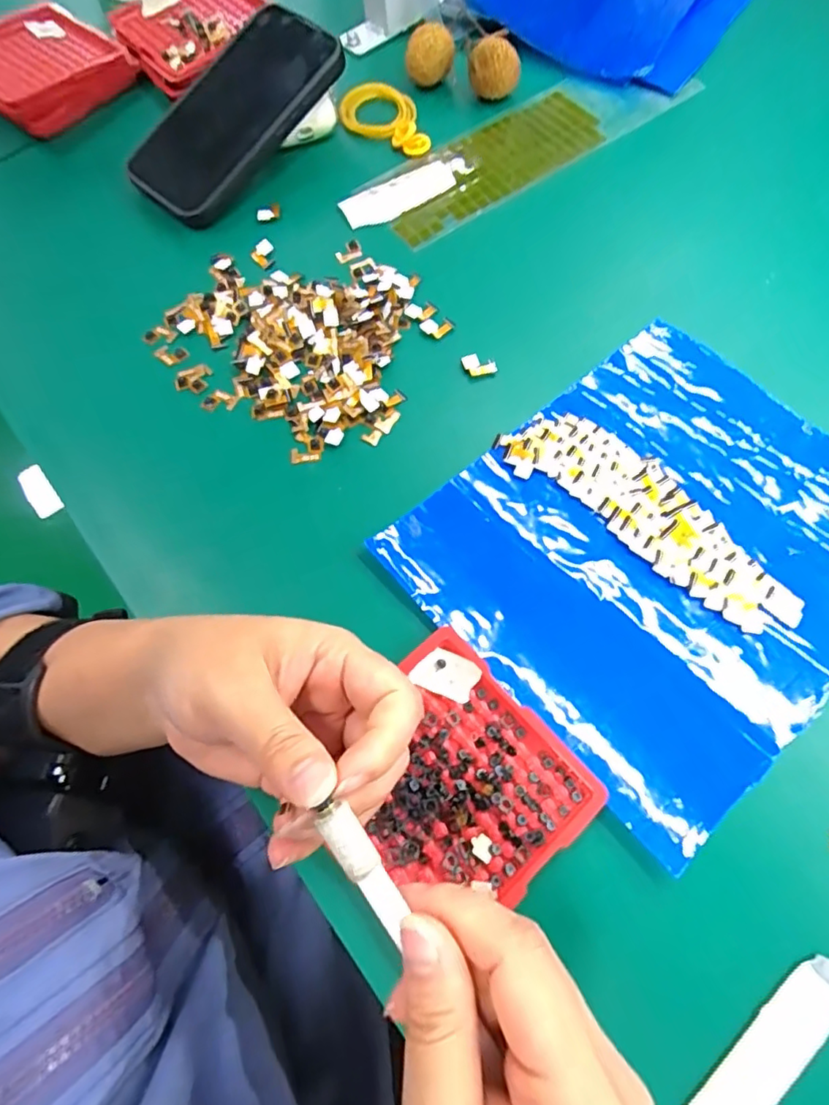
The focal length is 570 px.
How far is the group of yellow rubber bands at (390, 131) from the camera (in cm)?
41.3
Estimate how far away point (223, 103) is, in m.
0.38
